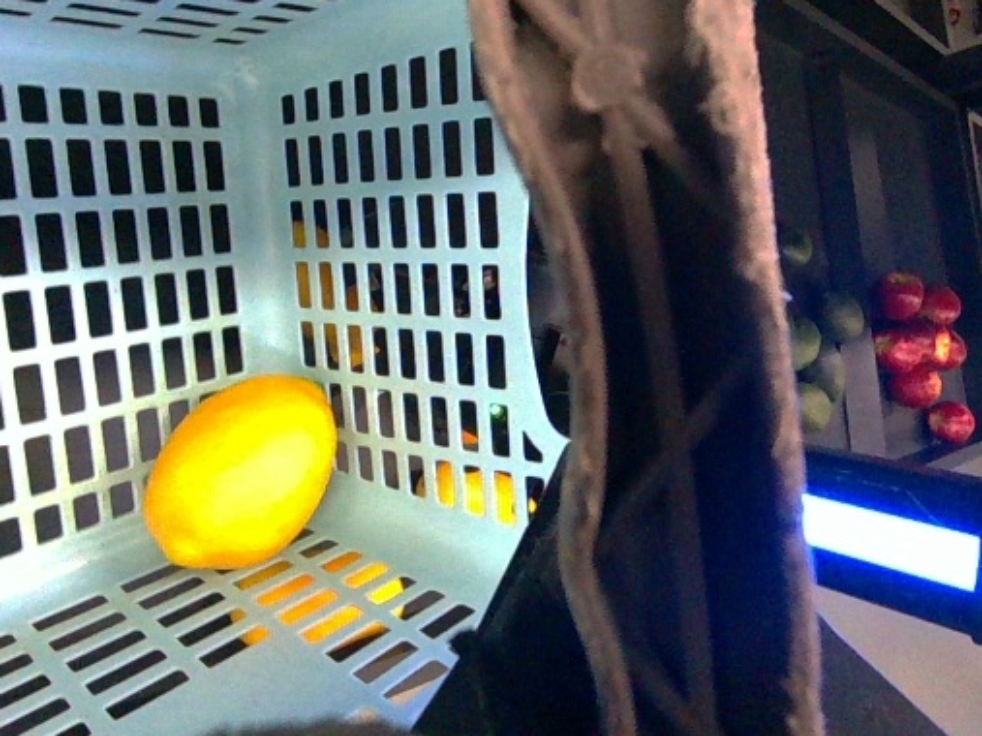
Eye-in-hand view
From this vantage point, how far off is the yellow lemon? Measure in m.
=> 0.297 m.
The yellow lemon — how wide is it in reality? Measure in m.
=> 0.085 m.
